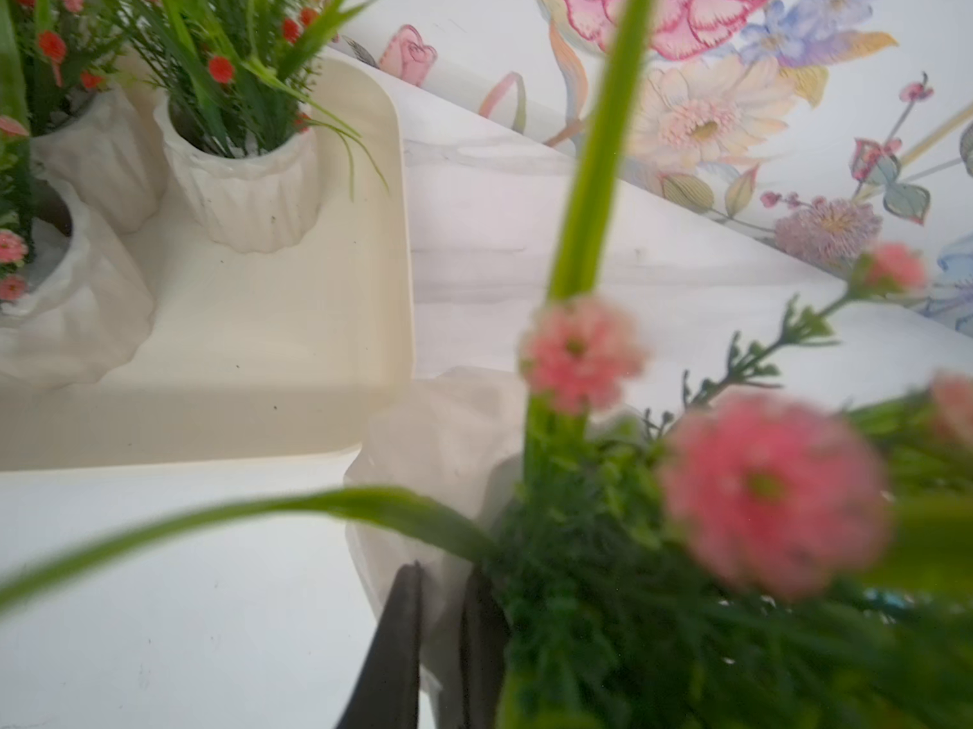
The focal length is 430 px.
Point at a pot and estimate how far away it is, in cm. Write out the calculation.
Pixel: (101, 154)
Edges: (74, 119), (144, 221)
Apparent size = √((144 − 74)² + (221 − 119)²) = 124 px
Real size ≈ 7.2 cm
Distance from the camera = focal length × real size ÷ apparent size = 430 × 7.2 ÷ 124 = 25.0 cm
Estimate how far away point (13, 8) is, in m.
0.18
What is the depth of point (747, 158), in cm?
39.9
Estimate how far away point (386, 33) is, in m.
0.40
